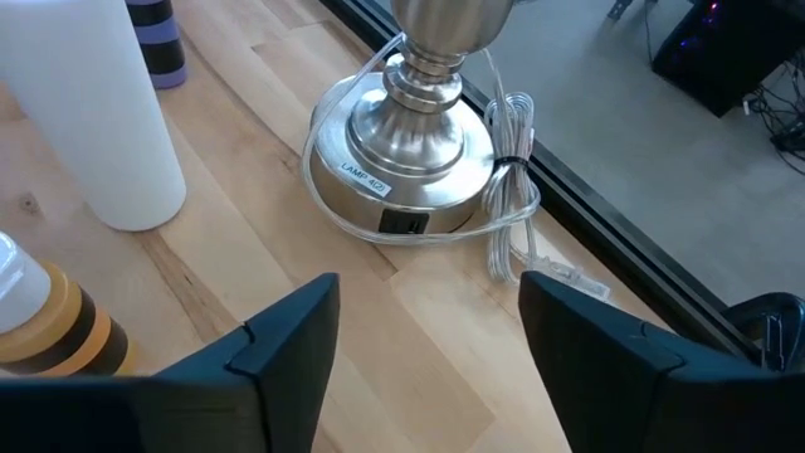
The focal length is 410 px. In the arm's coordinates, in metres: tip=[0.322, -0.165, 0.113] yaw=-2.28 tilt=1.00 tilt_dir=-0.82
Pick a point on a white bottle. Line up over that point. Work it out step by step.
White bottle: pixel (73, 73)
Where the gripper would land: (381, 402)
Gap right in the image ≈ -0.131 m
Gap up in the image ≈ 0.082 m
Image right, in the arm's axes = (cos(yaw), sin(yaw)) = (cos(-2.28), sin(-2.28)) = (-0.651, -0.759)
Image up, in the arm's axes = (-sin(yaw), cos(yaw)) = (0.759, -0.651)
Move = gap right * image right + gap up * image up = -0.131 * (-0.651, -0.759) + 0.082 * (0.759, -0.651) = (0.148, 0.046) m
New position = tip + move = (0.322, -0.165) + (0.148, 0.046) = (0.470, -0.119) m
Distance to move = sqrt(0.148^2 + 0.046^2) = 0.155 m
Lined up already (within 0.02 m)? 0.155 >= 0.02, so no
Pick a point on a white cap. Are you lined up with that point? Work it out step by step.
White cap: pixel (23, 276)
Where the gripper would land: (381, 402)
Gap right in the image ≈ -0.119 m
Gap up in the image ≈ 0.008 m
Image right, in the arm's axes = (cos(yaw), sin(yaw)) = (cos(-2.28), sin(-2.28)) = (-0.651, -0.759)
Image up, in the arm's axes = (-sin(yaw), cos(yaw)) = (0.759, -0.651)
Move = gap right * image right + gap up * image up = -0.119 * (-0.651, -0.759) + 0.008 * (0.759, -0.651) = (0.084, 0.085) m
New position = tip + move = (0.322, -0.165) + (0.084, 0.085) = (0.406, -0.080) m
Distance to move = sqrt(0.084^2 + 0.085^2) = 0.120 m
Lined up (within 0.02 m)? 0.120 >= 0.02, so no
